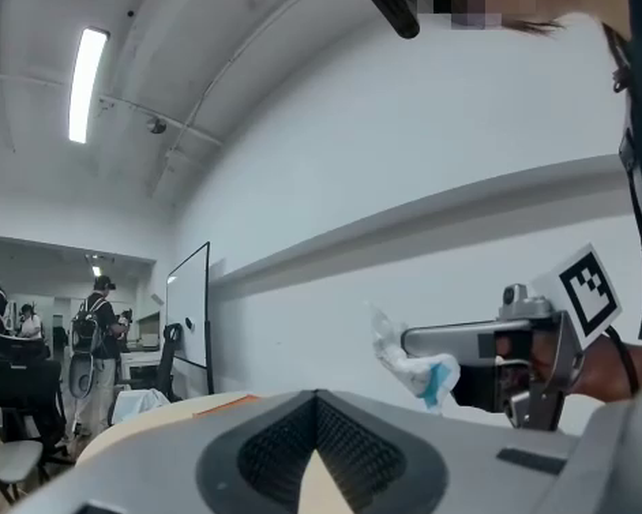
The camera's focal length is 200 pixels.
Of the surface at (217, 327) and the surface at (374, 128), which lies nearer to the camera? Answer: The surface at (374, 128)
Of the surface at (164, 124) and the surface at (455, 190), which lies nearer to the camera? Answer: The surface at (455, 190)
Of the surface at (171, 138) and the surface at (172, 329), which lies nearer to the camera? Answer: The surface at (172, 329)
What's the spatial distance between the surface at (455, 190) and the surface at (171, 138)? Answer: 2.89 m
